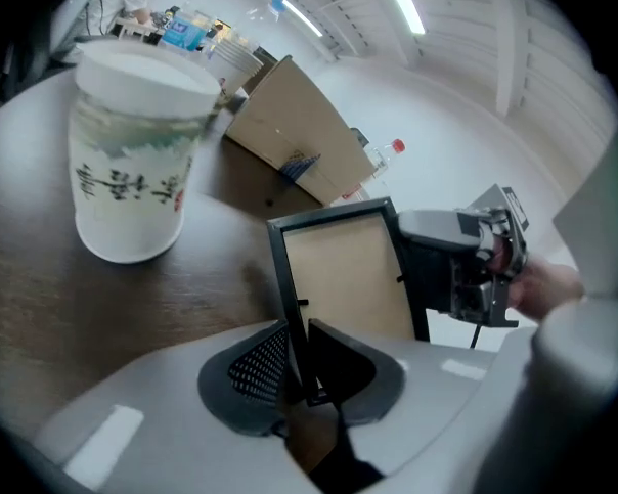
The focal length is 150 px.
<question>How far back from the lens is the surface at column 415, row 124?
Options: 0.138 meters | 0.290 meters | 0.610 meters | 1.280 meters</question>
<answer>1.280 meters</answer>
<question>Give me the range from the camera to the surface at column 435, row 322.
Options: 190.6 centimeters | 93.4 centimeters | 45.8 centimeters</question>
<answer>93.4 centimeters</answer>
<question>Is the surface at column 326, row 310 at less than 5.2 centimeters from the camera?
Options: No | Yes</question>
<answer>No</answer>
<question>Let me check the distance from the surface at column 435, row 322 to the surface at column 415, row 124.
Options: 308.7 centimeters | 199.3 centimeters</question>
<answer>199.3 centimeters</answer>
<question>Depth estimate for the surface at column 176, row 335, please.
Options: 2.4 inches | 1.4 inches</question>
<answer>2.4 inches</answer>
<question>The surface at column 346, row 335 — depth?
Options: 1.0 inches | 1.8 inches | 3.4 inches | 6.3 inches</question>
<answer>3.4 inches</answer>
